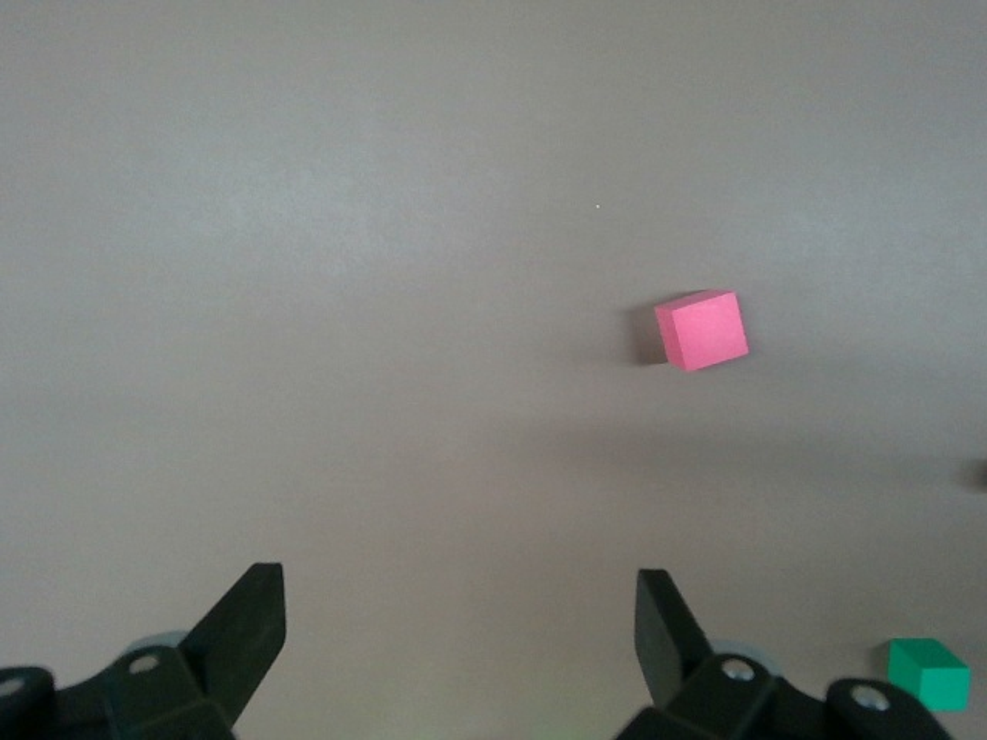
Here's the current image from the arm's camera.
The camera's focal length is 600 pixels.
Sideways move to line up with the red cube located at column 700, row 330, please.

7.6 inches to the right

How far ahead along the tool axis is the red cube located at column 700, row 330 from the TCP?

15.2 inches

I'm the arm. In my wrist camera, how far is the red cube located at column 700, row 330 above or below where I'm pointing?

2.8 inches up

